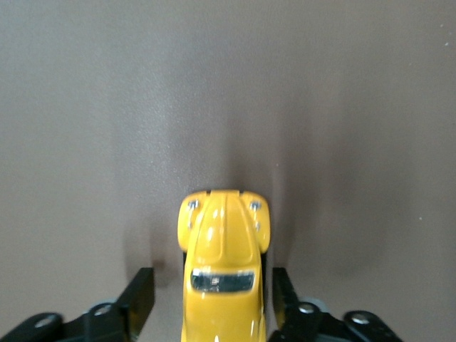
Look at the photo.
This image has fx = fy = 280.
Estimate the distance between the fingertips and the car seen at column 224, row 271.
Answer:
About 4.6 cm
